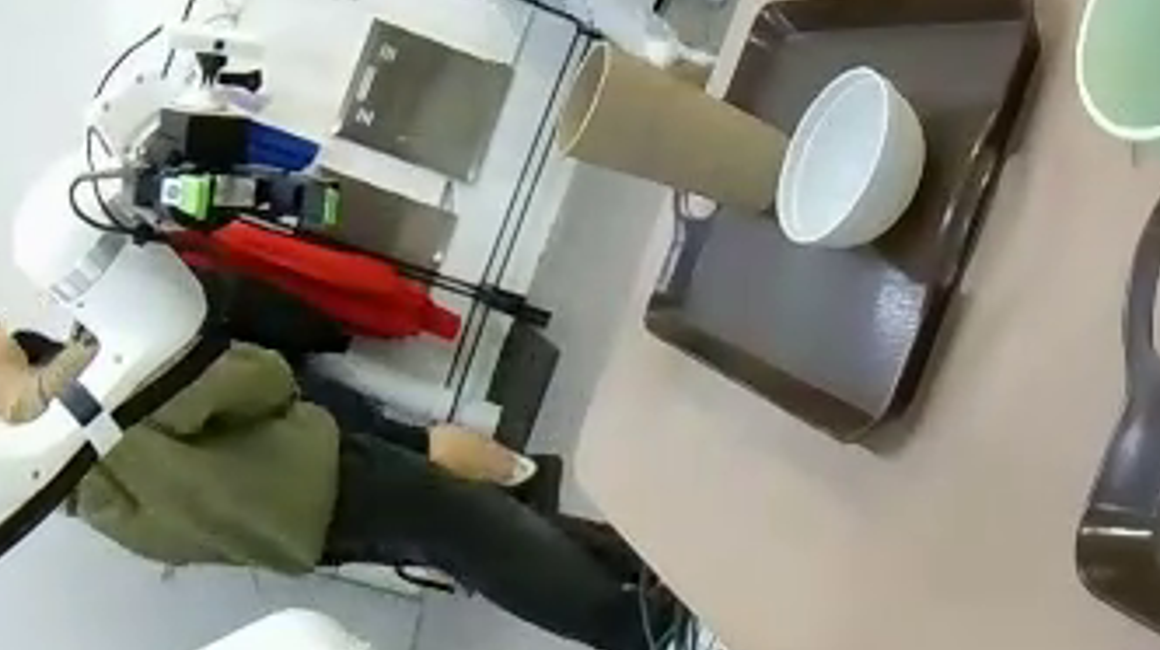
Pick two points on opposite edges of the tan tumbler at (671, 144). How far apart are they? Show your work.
True size ≈ 7.1 cm
Edge pixels: (656, 180), (697, 87)
Size in the image = √((697 − 656)² + (180 − 87)²) = 102 px
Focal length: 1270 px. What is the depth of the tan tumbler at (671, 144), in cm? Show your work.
Depth = focal length × true size ÷ size in the image = 1270 × 7.1 ÷ 102 = 88.4 cm
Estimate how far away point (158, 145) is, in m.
0.860
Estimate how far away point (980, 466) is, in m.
0.632
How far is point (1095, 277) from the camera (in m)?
0.592
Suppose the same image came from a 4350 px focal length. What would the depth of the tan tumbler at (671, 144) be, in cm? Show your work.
Depth = focal length × true size ÷ size in the image = 4350 × 7.1 ÷ 102 = 302.8 cm
